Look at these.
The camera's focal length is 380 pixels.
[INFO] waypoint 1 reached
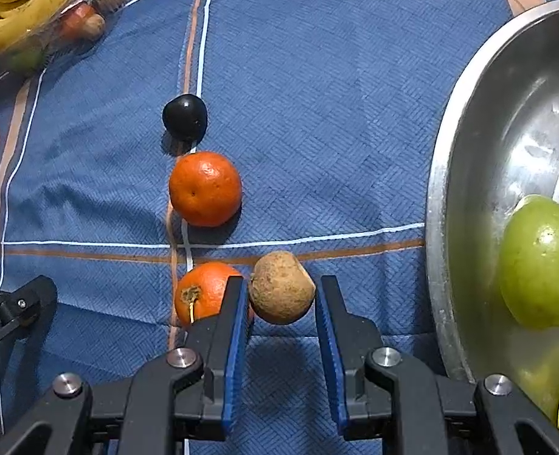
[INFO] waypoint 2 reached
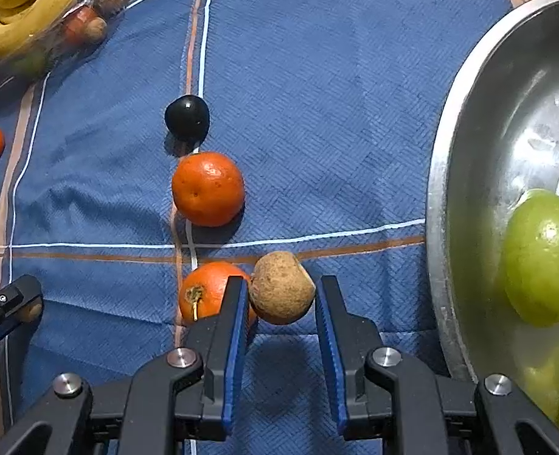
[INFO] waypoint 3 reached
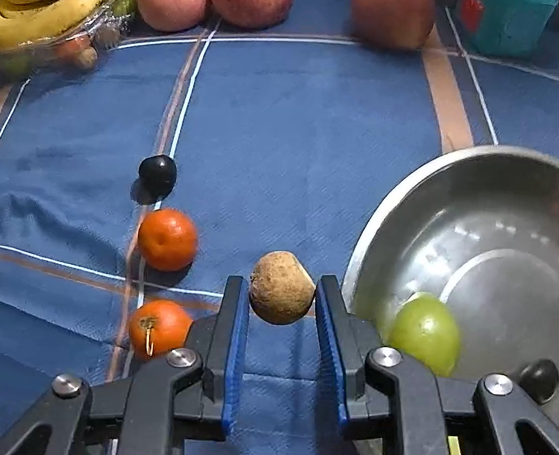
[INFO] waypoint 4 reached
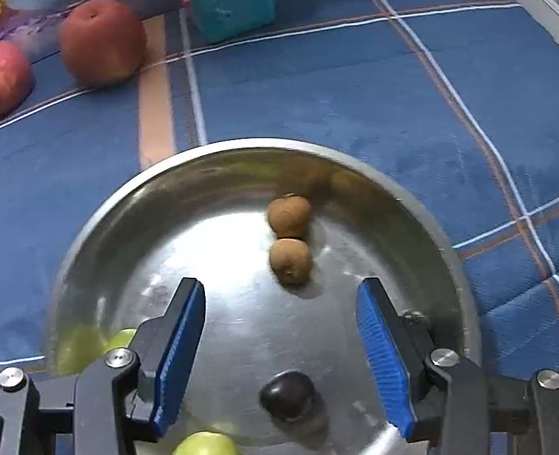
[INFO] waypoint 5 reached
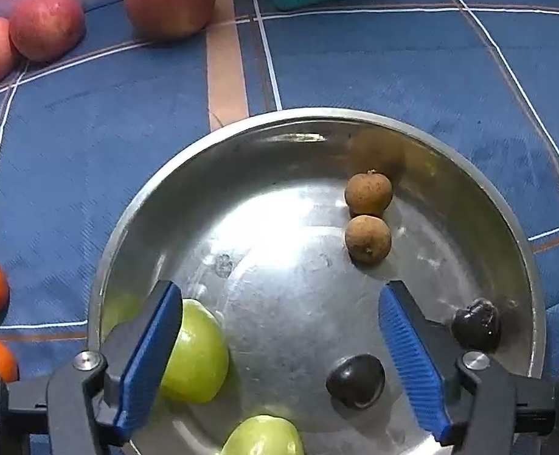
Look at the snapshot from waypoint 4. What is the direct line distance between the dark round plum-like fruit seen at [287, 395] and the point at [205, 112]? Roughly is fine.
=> 199 mm
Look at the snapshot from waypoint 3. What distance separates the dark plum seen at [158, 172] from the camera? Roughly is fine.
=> 234 mm
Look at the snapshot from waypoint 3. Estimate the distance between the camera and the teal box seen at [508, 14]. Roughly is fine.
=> 241 mm
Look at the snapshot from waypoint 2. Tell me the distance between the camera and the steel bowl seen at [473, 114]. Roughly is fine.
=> 129 mm
